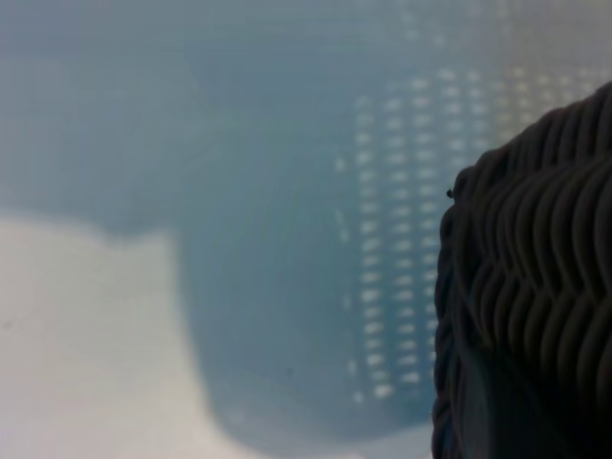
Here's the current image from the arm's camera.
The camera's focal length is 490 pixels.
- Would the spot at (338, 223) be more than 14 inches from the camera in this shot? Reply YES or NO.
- NO
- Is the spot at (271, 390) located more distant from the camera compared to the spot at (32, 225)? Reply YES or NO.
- YES
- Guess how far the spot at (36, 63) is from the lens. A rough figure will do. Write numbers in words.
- six inches
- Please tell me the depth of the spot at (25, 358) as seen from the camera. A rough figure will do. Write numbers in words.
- six inches
